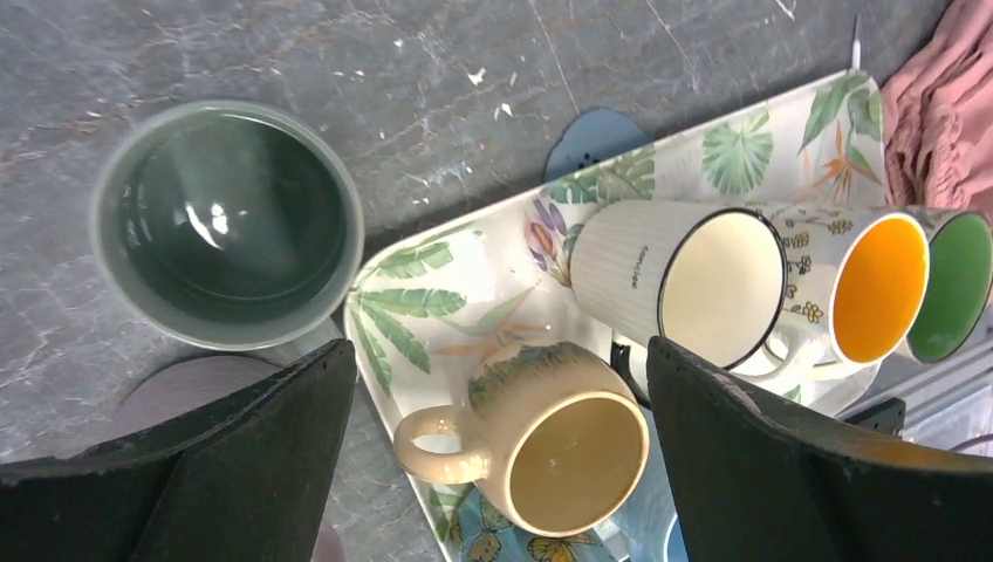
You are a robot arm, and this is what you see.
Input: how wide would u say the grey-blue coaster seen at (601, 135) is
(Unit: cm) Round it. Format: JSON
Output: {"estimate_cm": 3}
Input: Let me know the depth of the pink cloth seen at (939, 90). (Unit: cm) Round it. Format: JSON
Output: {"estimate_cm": 41}
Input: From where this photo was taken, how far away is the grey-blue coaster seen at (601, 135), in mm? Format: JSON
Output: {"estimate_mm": 326}
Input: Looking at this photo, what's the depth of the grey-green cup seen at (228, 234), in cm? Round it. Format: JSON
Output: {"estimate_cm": 25}
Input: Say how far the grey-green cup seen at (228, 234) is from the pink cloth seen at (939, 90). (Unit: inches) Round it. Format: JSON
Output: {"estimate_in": 21}
